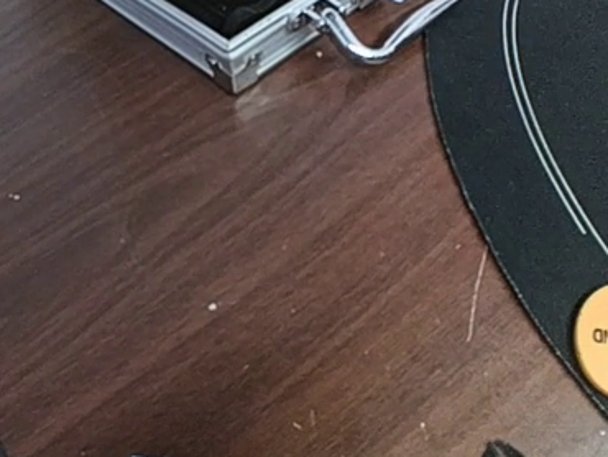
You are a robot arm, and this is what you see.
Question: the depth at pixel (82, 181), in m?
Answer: 0.237 m

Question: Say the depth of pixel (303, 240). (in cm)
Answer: 22.4 cm

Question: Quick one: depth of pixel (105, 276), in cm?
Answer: 21.4 cm

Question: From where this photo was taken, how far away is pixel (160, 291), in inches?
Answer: 8.3 in

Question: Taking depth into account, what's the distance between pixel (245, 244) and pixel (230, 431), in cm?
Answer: 7.5 cm

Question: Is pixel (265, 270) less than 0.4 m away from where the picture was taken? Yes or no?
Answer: Yes

